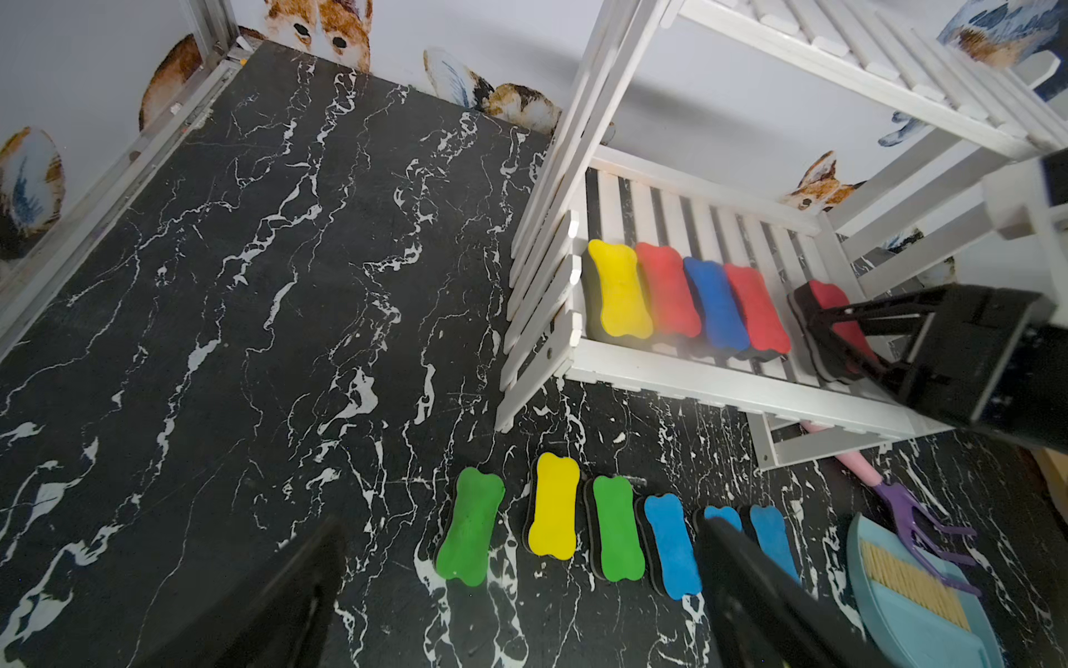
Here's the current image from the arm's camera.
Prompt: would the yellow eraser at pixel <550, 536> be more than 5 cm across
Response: nope

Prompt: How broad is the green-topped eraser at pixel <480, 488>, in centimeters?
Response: approximately 3.2 cm

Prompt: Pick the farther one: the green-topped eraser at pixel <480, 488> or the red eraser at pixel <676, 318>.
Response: the green-topped eraser

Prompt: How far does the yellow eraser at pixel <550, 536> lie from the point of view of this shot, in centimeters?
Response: approximately 29.1 cm

